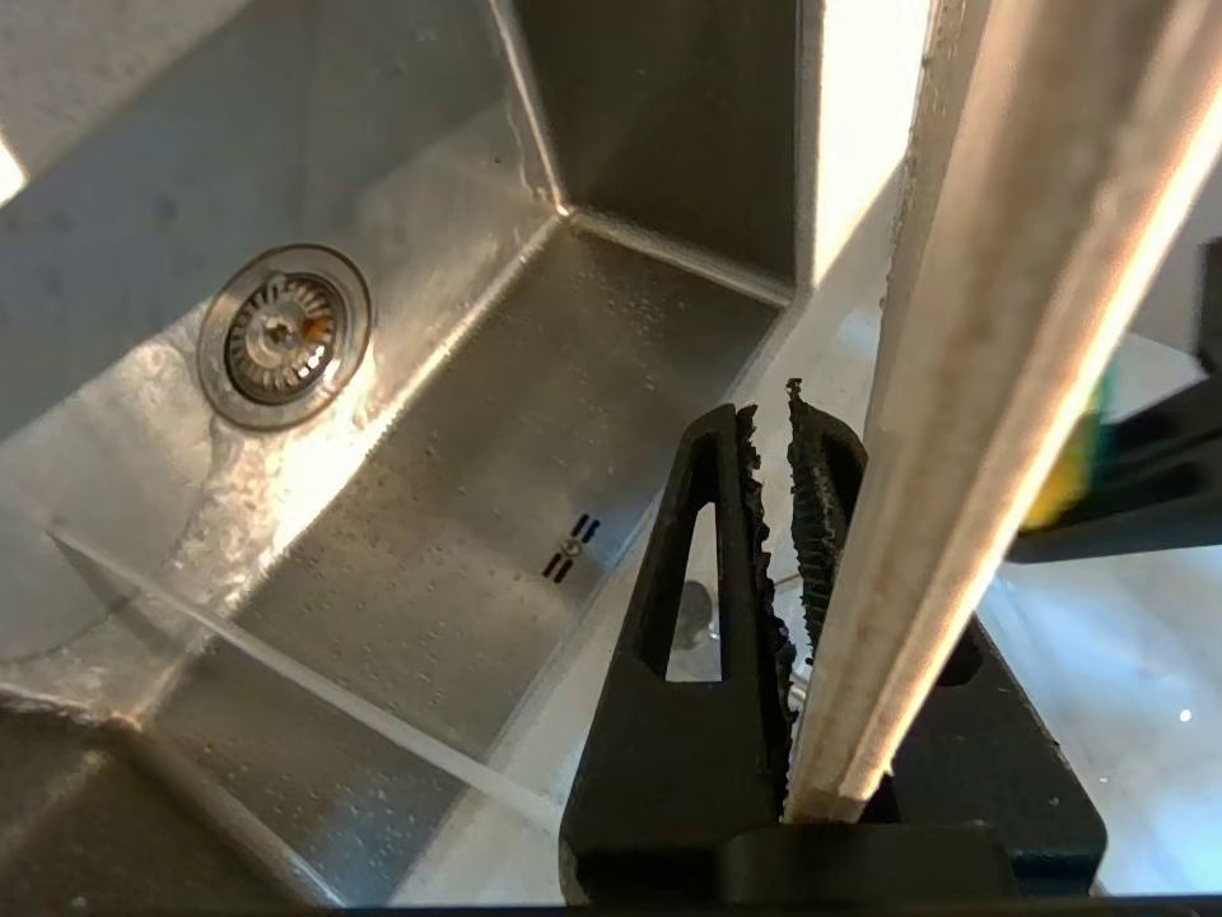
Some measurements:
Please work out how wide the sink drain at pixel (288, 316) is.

11.4cm

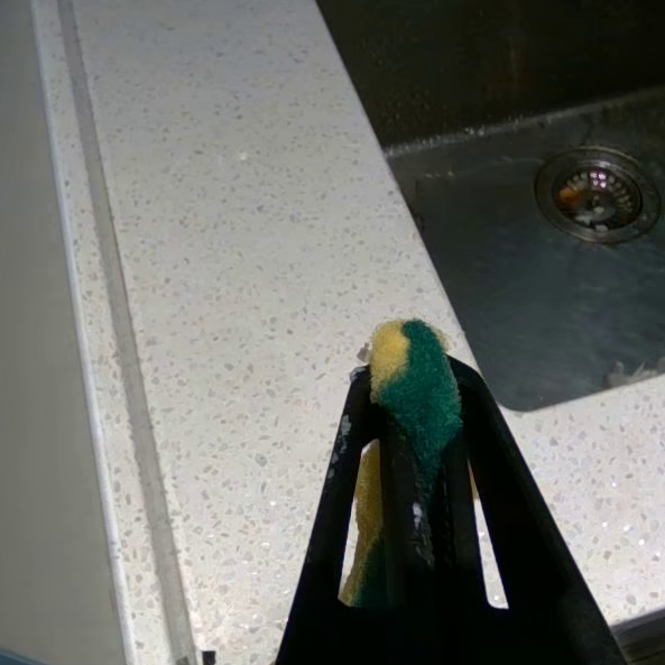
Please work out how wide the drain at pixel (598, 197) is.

11.8cm

